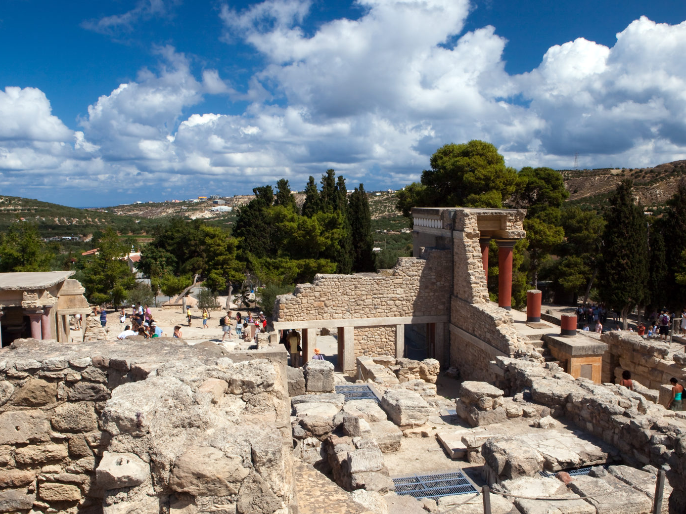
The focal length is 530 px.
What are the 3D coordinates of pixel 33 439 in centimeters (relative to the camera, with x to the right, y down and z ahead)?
(-254, 151, 440)

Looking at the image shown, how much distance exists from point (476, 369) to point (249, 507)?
41.2 feet

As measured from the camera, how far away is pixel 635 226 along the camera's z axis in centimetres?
2303

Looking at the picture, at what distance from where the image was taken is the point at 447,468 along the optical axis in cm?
769

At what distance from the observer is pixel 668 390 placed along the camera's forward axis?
457 inches

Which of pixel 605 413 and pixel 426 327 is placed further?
pixel 426 327

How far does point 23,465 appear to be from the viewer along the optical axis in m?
4.40

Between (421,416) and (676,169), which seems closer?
(421,416)

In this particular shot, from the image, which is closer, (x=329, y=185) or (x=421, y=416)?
(x=421, y=416)

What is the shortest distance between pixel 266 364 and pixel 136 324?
1826 cm

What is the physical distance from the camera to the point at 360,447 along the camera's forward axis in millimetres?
7015

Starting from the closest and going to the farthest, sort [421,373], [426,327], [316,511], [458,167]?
[316,511]
[421,373]
[426,327]
[458,167]

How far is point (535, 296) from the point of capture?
1716 cm

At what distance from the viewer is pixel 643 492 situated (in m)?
5.88

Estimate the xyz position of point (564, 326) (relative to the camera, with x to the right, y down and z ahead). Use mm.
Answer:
(5751, 1809, 13631)

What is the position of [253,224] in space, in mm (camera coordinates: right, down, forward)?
(-6480, -2326, 38804)

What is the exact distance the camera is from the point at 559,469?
6.90 metres

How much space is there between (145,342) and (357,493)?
2.73 meters

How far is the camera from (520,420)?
918 cm

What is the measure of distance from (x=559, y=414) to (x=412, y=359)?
23.4 feet

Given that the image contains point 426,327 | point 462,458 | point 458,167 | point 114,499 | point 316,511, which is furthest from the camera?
point 458,167

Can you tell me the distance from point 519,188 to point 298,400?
857 inches

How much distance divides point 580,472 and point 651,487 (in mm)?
989
